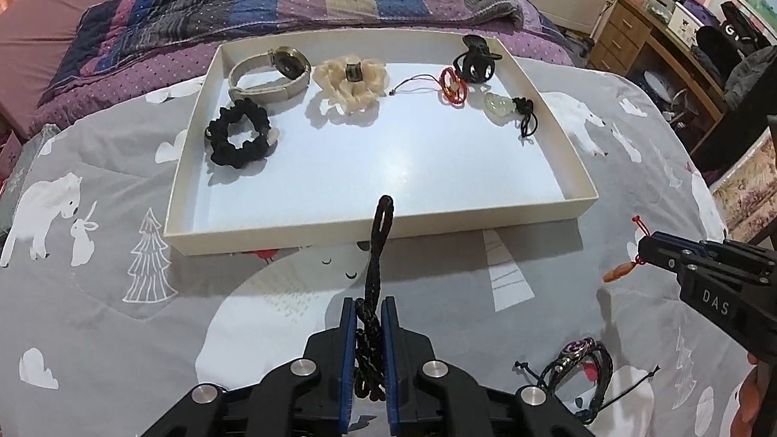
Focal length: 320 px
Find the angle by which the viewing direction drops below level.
60°
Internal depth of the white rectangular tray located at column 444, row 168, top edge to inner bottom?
0.032 meters
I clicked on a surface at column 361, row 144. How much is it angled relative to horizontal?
1°
